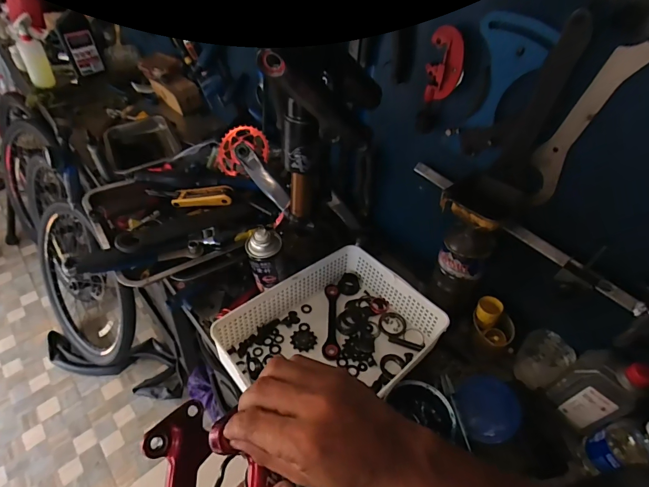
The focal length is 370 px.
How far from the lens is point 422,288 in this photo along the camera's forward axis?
26.81 inches

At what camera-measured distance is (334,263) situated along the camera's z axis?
2.443 feet

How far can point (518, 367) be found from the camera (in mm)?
655

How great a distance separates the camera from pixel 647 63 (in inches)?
15.22

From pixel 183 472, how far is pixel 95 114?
3.982 ft

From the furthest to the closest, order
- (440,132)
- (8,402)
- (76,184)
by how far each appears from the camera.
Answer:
(8,402)
(76,184)
(440,132)

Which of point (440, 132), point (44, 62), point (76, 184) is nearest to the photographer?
point (440, 132)

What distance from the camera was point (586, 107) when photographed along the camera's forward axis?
44.2cm

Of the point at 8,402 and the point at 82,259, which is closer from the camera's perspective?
the point at 82,259

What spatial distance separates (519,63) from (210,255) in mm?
586

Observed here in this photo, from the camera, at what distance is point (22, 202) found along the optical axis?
199.3 cm

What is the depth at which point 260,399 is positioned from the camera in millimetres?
271

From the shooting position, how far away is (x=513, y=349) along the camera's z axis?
690 mm

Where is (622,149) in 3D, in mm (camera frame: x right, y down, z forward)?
(341, -108, 429)

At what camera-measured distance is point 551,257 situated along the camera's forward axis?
529 mm

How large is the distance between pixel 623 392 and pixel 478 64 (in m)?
0.483

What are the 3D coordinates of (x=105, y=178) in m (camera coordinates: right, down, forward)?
(-0.577, -0.171, 0.987)

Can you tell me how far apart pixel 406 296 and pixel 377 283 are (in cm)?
7.1

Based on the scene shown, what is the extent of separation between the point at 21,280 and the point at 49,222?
0.586 m

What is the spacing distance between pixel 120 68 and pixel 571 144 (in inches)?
61.11

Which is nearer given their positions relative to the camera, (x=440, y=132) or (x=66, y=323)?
(x=440, y=132)

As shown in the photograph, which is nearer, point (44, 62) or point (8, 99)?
point (44, 62)

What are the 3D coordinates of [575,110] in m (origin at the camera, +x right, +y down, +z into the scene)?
(0.303, -0.161, 0.454)
